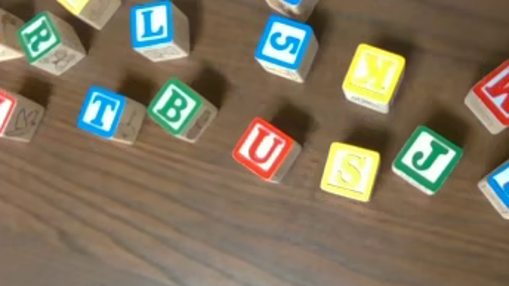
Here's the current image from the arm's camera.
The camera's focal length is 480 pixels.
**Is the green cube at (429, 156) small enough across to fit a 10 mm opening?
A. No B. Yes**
A. No

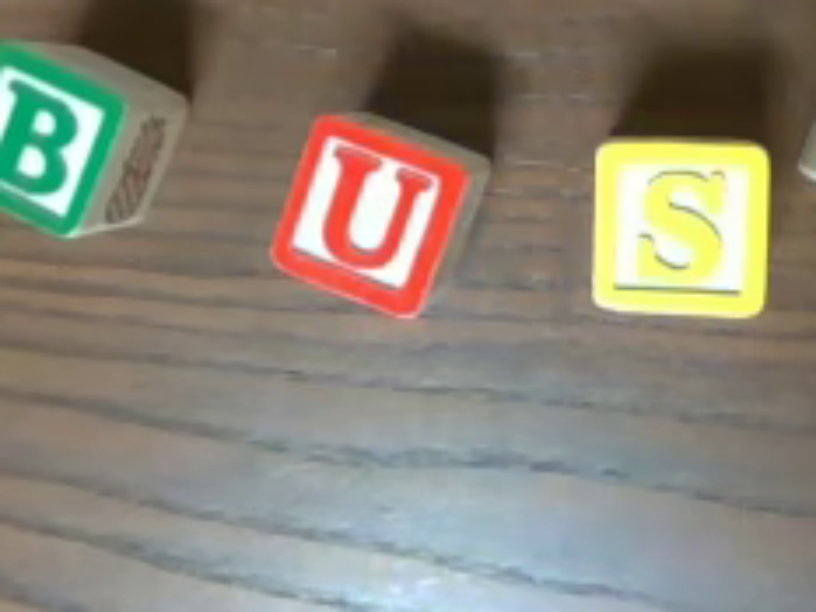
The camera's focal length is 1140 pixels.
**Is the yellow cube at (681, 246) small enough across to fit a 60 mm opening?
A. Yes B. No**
A. Yes

